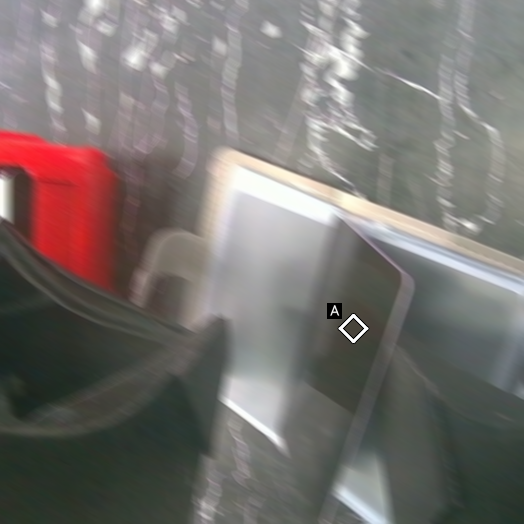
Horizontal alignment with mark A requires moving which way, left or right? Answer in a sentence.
Mark A lies to the gripper's right.
